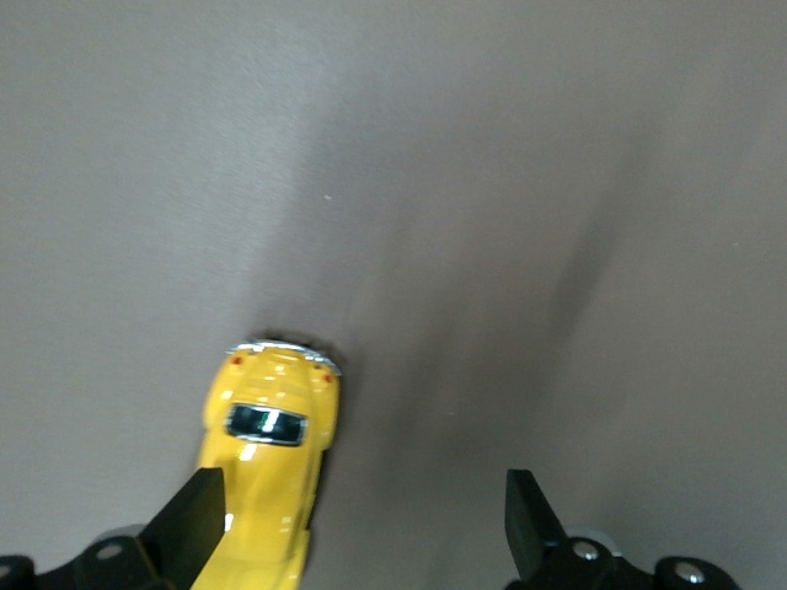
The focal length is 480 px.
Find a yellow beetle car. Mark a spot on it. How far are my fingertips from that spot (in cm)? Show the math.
Where the fingertips would meet: at (367, 480), depth ≈ 16.4 cm
Yellow beetle car: at (272, 406), depth ≈ 16.2 cm
Ahead = object depth - fingertip depth = 16.2 - 16.4 = -0.2 cm
Right of the fingertips ≈ -3.2 cm
Down from the fingertips ≈ -2.6 cm
Distance = √(ahead² + right² + down²) = √((-0.2)² + (-3.2)² + (-2.6)²) = 4.1 cm
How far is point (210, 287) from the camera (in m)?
0.178
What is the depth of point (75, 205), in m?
0.170
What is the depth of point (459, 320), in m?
0.188
